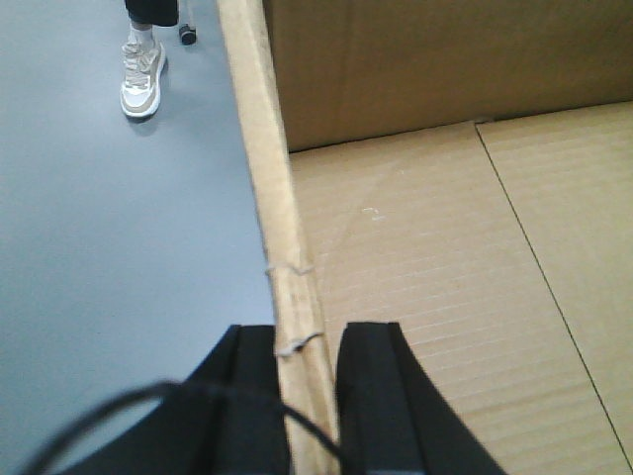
Query: How far does the point at x=312, y=373 lie from the point of view of this shot?
Result: Roughly 9.3 cm.
Query: please estimate depth for the point at x=475, y=138
Result: I'd estimate 35.0 cm.
Query: The point at x=497, y=347 to the point at x=470, y=136, how far?
Result: I'd say 14.9 cm.
Query: Could you estimate how far the point at x=373, y=297 is from the camera?
Result: Somewhere near 29.8 cm.
Query: From this vantage point, how far off is the point at x=129, y=454?
Result: Approximately 6.5 cm.
Query: is the camera less than 61 cm away from the point at x=457, y=37
Result: yep
Query: Nearer to camera: the point at x=497, y=347, or the point at x=470, y=136?
Result: The point at x=497, y=347, it seems.
